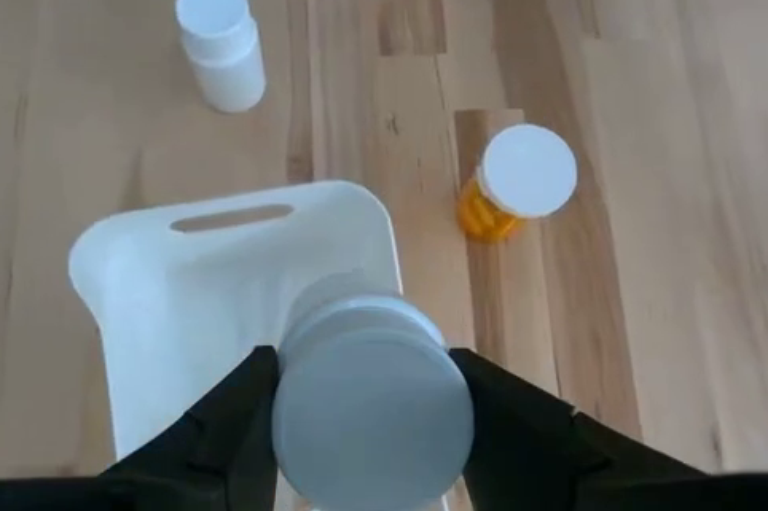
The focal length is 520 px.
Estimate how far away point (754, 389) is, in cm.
28.6
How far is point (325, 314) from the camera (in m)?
0.094
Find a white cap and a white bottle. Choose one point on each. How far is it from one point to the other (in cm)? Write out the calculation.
White cap: at (528, 166), depth ≈ 24.3 cm
White bottle: at (220, 39), depth ≈ 25.6 cm
Offset across the image ≈ 16.2 cm
Depth offset = 25.6 - 24.3 = 1.3 cm
Straight-line distance = √(offset across the image² + depth offset²) = √(16.2² + 1.3²) = 16.3 cm
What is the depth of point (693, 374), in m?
0.288
